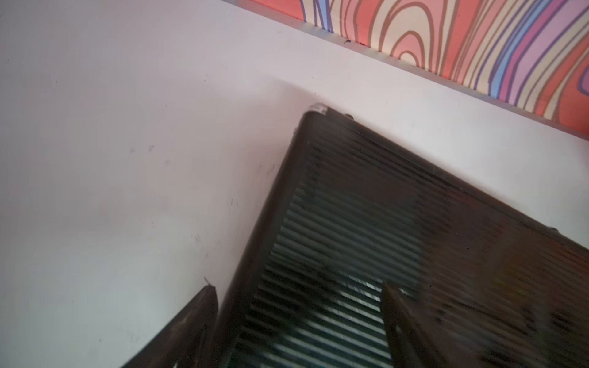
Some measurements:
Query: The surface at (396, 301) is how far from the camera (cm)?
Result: 8.1 cm
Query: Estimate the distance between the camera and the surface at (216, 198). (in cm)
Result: 18.1 cm
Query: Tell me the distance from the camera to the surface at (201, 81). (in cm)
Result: 20.7 cm
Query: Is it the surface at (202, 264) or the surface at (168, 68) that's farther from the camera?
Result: the surface at (168, 68)
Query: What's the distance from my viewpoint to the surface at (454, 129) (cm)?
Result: 26.7 cm
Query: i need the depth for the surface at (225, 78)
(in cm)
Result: 21.4 cm
